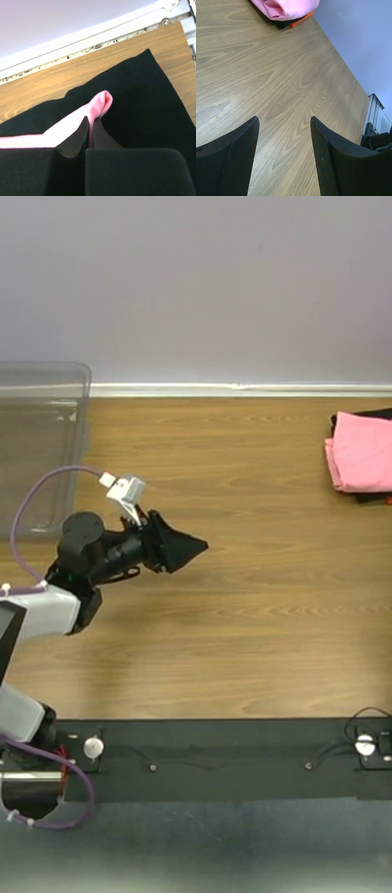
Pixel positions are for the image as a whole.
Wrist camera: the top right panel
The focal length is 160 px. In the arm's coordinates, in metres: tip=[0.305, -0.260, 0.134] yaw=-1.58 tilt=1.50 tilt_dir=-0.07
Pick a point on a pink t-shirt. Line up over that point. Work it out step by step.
Pink t-shirt: pixel (285, 8)
Where the gripper would land: (231, 149)
Error right in the image: about 0.036 m
Error up in the image: about 0.335 m
Image right, in the arm's axes = (cos(yaw), sin(yaw)) = (cos(-1.58), sin(-1.58)) = (-0.009, -1.000)
Image up, in the arm's axes = (-sin(yaw), cos(yaw)) = (1.000, -0.009)
Move = error right * image right + error up * image up = 0.036 * (-0.009, -1.000) + 0.335 * (1.000, -0.009) = (0.335, -0.039) m
Target = tip + move = (0.305, -0.260) + (0.335, -0.039) = (0.640, -0.299) m
Distance to move = sqrt(0.335^2 + (-0.039)^2) = 0.337 m
Lined up already (within 0.02 m)? 0.337 >= 0.02, so no
